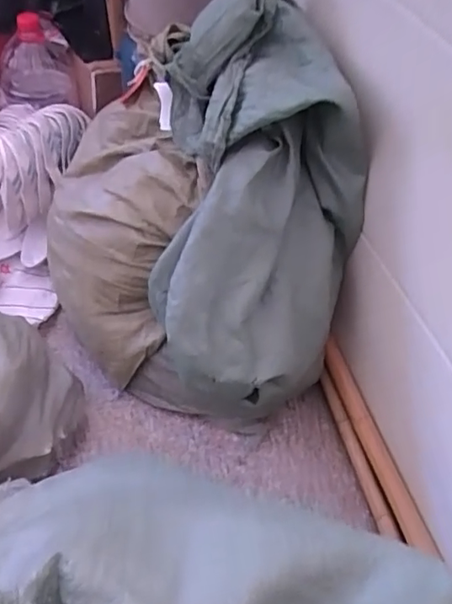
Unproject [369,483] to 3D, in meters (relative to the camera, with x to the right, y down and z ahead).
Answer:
(0.310, 0.392, 1.197)

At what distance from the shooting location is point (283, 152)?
104.1 centimetres

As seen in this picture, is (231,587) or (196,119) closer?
(231,587)

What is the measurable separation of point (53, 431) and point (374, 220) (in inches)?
30.53

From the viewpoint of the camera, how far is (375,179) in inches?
41.83

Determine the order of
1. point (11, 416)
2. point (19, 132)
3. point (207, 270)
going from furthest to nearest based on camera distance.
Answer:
point (19, 132) → point (207, 270) → point (11, 416)

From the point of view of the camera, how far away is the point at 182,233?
3.512ft

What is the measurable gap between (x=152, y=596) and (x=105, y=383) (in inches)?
31.86

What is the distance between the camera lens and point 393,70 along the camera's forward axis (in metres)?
1.253

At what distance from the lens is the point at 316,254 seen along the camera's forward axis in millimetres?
1063

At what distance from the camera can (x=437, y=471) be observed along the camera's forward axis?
1108 mm

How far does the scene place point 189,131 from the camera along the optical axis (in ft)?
3.582

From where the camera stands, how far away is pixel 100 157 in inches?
48.38

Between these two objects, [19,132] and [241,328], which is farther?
[19,132]

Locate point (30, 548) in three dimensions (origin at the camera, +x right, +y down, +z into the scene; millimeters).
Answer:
(-200, 252, 562)

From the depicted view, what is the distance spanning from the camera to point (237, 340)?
1037 millimetres

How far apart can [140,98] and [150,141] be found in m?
0.164

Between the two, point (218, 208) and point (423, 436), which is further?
point (423, 436)

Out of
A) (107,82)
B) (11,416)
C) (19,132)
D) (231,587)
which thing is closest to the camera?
(231,587)

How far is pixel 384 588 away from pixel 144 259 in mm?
794

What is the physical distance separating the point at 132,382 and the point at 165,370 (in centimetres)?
8.5

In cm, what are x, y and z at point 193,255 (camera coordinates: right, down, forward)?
(-6.2, -8.8, 103.3)

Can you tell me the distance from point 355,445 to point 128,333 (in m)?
0.570
